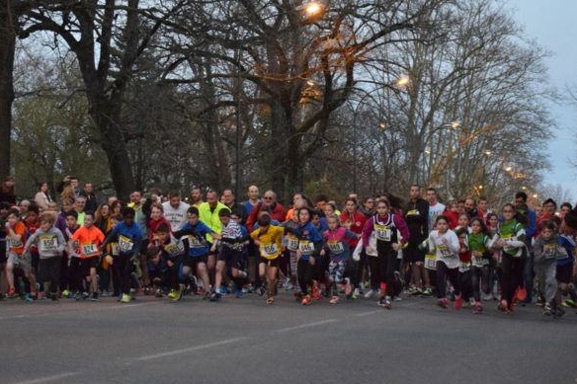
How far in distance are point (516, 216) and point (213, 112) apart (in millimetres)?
17425

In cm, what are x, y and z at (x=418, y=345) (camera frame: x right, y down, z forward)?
(141, 167, 1295)

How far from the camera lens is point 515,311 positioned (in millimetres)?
20855

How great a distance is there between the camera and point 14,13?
25.3 m

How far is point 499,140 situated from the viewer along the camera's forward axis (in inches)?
2626

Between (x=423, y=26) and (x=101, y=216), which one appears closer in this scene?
(x=101, y=216)

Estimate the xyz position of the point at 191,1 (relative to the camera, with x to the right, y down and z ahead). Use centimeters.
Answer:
(-203, -398, 2454)

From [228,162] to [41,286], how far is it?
74.6 ft

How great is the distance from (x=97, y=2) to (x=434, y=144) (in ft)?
141

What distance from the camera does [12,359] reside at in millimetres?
10319

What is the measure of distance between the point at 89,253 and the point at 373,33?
17385mm

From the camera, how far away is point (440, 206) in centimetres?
2495

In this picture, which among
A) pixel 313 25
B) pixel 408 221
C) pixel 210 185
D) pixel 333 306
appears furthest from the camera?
pixel 210 185

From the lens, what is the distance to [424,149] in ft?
202

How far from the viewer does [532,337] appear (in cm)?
1497

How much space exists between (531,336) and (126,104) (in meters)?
16.2

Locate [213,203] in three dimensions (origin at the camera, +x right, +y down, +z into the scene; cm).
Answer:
(-146, 23, 2304)

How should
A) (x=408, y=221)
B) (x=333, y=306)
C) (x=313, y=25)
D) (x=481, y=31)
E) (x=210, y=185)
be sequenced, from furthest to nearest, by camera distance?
(x=481, y=31)
(x=210, y=185)
(x=313, y=25)
(x=408, y=221)
(x=333, y=306)

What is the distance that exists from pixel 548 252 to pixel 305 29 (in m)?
14.6

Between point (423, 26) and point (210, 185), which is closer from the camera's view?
point (423, 26)

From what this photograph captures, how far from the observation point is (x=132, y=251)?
850 inches

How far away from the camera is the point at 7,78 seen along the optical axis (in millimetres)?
28065

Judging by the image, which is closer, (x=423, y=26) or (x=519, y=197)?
(x=519, y=197)
